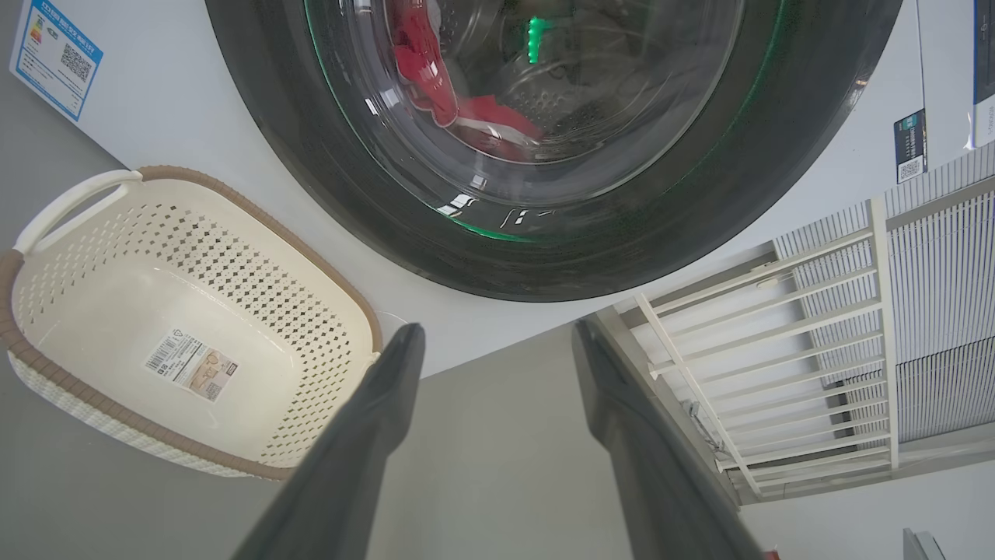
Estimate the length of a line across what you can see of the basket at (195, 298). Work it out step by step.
True size ≈ 23.9 cm
Edge pixels: (101, 431), (259, 209)
Apparent size = sqrt((259 - 101)^2 + (431 - 209)^2) = 272 px
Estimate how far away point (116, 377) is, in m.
0.358
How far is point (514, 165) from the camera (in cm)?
42.7
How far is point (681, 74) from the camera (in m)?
0.323
